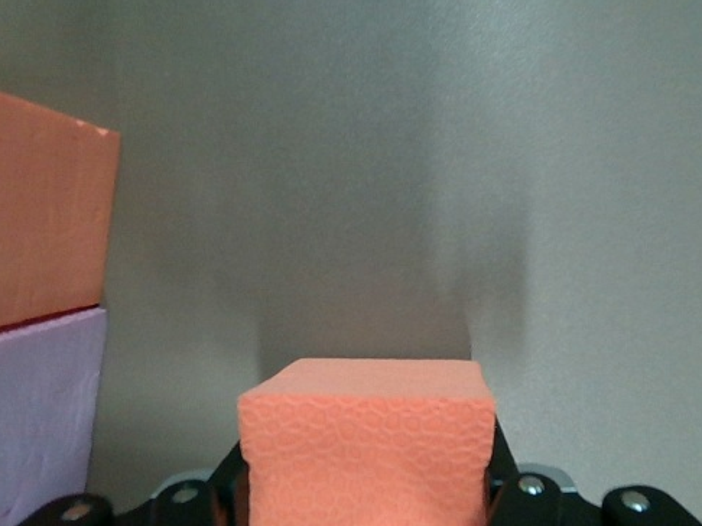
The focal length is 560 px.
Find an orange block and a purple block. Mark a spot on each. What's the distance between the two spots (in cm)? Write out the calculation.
Orange block: pixel (32, 168), depth ≈ 14.8 cm
Purple block: pixel (23, 385), depth ≈ 15.0 cm
Difference across the image ≈ 5.9 cm
Depth difference = 15.0 - 14.8 = 0.2 cm
Total distance = √(difference across the image² + depth difference²) = √(5.9² + 0.2²) = 5.9 cm
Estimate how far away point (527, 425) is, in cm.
19.1
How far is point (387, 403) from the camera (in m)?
0.13
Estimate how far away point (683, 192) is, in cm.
19.4
